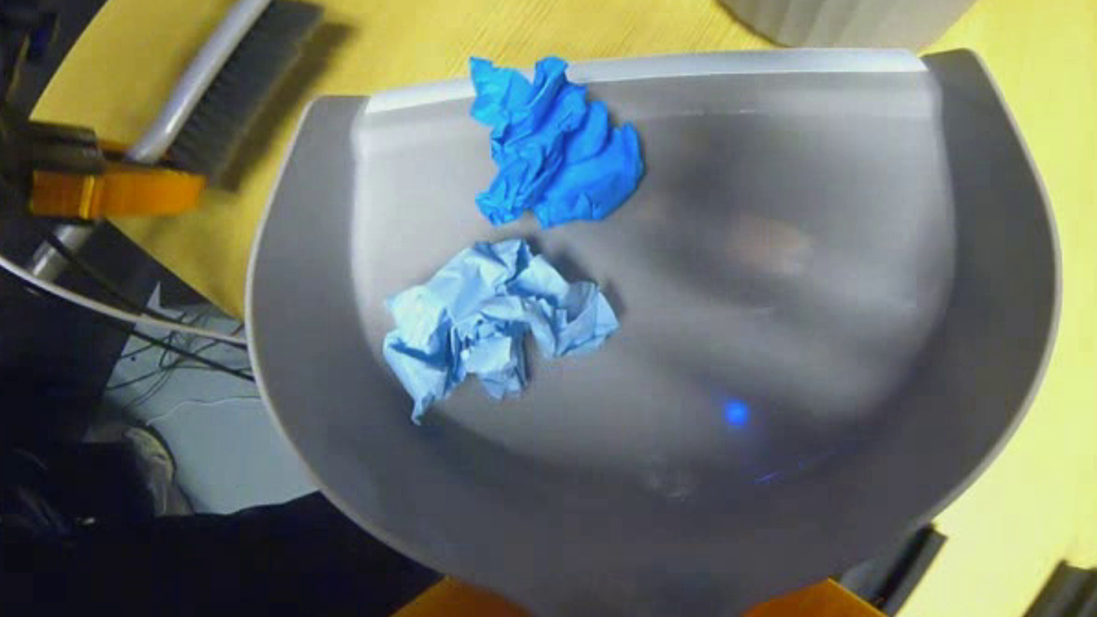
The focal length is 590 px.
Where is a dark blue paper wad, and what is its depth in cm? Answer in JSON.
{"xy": [556, 144], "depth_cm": 15.1}
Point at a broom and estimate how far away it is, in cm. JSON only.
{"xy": [232, 74], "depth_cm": 17.5}
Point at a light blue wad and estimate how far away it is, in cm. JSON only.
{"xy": [486, 315], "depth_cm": 14.9}
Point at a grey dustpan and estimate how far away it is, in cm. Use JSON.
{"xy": [790, 356], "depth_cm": 14.3}
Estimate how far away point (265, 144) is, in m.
0.224
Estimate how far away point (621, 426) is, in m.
0.143
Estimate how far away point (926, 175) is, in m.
0.145
